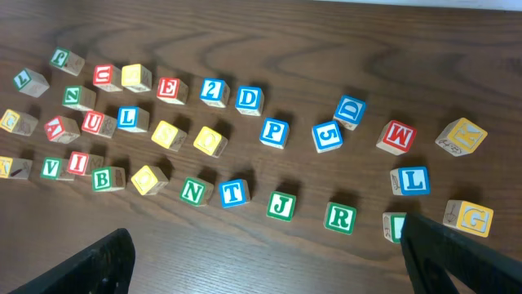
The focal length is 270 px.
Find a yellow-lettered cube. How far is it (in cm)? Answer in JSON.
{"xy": [210, 142], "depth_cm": 34.2}
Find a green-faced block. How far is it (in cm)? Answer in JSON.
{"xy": [281, 204], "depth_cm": 31.3}
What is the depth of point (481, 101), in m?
0.32
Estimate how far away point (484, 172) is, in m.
0.31
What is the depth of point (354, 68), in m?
0.36
